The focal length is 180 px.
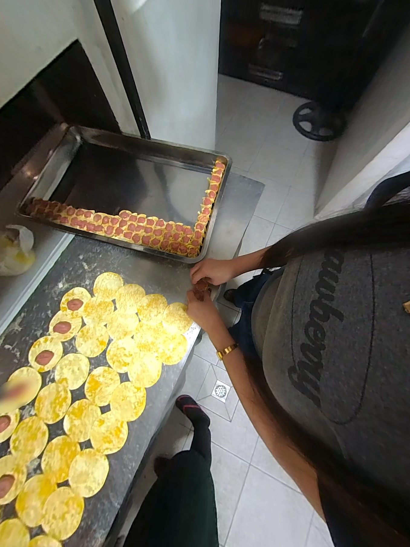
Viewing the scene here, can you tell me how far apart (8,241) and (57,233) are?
113mm

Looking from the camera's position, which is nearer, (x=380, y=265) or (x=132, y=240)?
(x=380, y=265)

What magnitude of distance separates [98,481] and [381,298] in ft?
2.045

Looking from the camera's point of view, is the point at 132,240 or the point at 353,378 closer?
the point at 353,378

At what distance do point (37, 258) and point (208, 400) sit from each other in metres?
1.161

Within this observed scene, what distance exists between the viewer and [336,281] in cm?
17.3

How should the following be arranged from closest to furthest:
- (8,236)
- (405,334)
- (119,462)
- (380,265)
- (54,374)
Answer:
(405,334) < (380,265) < (119,462) < (54,374) < (8,236)

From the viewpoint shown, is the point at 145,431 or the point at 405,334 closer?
the point at 405,334

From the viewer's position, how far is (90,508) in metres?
0.377

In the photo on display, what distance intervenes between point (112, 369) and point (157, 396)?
13.6 centimetres

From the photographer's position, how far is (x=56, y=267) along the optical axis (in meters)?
0.528

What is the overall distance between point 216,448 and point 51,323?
117.0cm

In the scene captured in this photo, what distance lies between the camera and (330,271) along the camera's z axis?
0.180 m

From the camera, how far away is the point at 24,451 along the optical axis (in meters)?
0.401

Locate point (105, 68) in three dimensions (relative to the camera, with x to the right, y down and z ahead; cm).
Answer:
(-26.9, -55.2, 47.6)

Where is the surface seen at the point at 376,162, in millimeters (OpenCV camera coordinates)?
(920, -595, 945)

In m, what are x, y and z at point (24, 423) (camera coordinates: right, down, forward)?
(-0.427, 0.353, 0.417)

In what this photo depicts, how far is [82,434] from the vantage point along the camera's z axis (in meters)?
0.413

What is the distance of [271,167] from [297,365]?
177.7 centimetres

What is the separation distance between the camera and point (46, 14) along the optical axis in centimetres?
35.6

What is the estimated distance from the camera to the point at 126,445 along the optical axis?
407 millimetres

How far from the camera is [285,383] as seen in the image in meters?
0.174

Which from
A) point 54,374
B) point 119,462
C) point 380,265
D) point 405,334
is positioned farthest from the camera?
point 54,374
